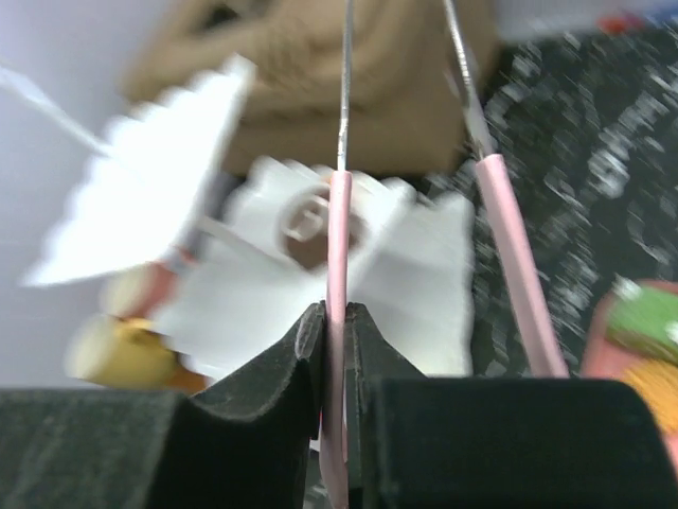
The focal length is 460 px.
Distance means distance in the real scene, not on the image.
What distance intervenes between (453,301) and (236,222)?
0.697 ft

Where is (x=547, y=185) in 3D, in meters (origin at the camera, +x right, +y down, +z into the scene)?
(0.196, -0.065, 0.425)

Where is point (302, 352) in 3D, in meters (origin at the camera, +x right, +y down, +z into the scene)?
(-0.008, 0.022, 0.102)

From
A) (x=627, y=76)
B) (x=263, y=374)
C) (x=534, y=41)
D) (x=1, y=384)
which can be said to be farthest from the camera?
(x=1, y=384)

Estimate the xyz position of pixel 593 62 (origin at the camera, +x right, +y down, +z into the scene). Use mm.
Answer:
(263, -199, 462)

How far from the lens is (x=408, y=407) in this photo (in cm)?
3.4

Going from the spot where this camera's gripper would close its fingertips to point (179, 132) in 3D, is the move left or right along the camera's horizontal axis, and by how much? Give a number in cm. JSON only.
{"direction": "left", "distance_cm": 10.4}

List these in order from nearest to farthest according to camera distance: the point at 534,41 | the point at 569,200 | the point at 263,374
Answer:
the point at 263,374 < the point at 569,200 < the point at 534,41

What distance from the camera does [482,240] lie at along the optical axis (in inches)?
17.20

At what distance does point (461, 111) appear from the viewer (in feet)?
1.622

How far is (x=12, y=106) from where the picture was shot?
1.946 feet

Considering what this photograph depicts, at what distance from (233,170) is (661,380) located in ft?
2.039

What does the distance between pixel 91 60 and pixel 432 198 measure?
512 millimetres

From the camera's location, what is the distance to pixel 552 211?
0.409 meters

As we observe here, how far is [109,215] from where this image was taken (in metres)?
0.300

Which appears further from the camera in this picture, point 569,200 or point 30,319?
point 30,319

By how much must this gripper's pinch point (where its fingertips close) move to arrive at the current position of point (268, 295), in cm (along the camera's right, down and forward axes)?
(-5.4, 1.3, 21.6)

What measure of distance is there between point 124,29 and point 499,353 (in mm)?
666

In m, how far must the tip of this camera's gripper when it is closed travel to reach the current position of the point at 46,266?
0.236

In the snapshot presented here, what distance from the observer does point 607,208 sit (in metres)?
0.381

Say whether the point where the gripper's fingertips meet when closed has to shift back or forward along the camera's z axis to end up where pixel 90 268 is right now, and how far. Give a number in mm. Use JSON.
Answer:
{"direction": "forward", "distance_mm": 108}

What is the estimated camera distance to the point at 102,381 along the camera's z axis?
0.546 m

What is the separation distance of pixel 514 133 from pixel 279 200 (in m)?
0.259

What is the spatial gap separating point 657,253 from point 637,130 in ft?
0.414

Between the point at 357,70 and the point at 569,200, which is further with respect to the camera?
the point at 569,200

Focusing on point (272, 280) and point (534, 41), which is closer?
point (272, 280)

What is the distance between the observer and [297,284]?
1.166 ft
